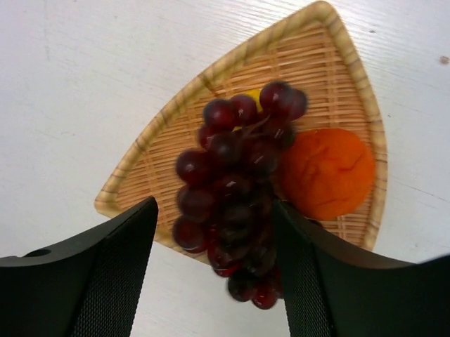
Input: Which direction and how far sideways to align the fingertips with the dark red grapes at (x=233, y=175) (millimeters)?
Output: right 10 mm
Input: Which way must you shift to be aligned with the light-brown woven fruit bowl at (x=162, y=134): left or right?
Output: left
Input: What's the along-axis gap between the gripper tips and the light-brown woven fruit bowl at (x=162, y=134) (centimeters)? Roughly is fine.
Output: 8 cm
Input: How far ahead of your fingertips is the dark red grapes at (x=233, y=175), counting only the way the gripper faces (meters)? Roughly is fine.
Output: 0.01 m
